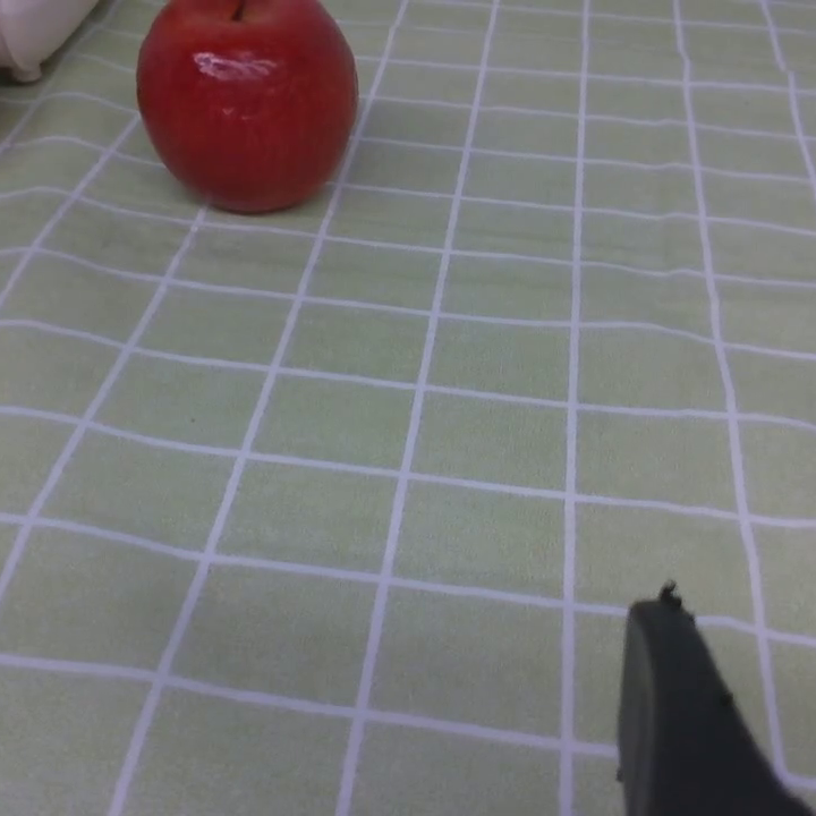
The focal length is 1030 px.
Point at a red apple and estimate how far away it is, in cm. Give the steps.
Location: (244, 66)
Edge pixels: (139, 107), (357, 107)
Span in the image = 357 − 139 = 218 px
True span ≈ 7.8 cm
Depth = focal length × true span / span in the image = 1030 × 7.8 / 218 = 36.9 cm
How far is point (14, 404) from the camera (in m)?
0.312
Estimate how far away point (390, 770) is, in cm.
22.9
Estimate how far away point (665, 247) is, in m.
0.384
